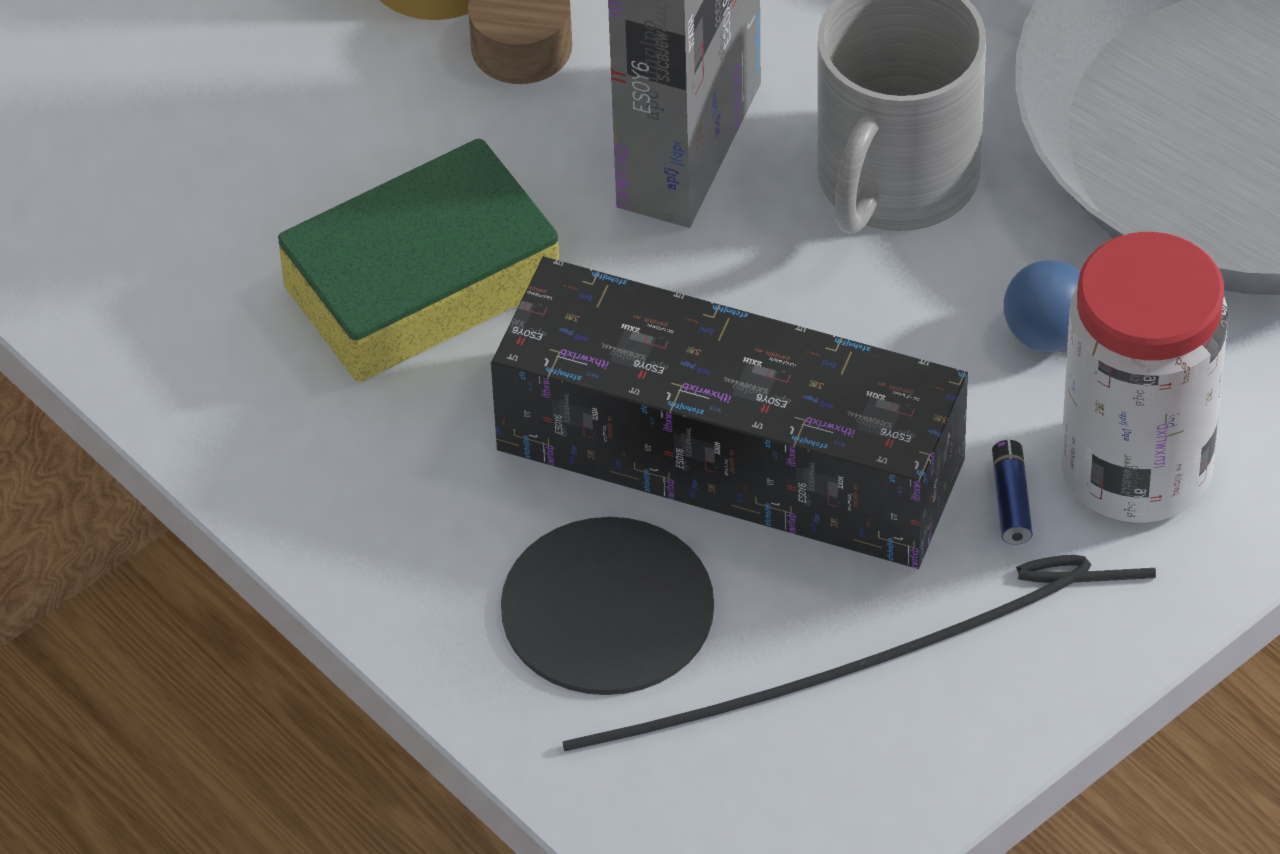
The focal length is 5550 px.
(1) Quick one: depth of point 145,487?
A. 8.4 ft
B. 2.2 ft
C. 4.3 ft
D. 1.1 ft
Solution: A
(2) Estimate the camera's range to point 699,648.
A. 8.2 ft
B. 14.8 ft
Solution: A
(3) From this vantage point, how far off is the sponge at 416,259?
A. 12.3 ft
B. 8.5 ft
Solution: B
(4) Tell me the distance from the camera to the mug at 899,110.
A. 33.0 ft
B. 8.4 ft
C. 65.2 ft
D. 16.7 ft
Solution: B
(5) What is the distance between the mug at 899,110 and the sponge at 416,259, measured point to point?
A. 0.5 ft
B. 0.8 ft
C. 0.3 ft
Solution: B
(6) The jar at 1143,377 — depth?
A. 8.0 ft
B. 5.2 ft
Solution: A
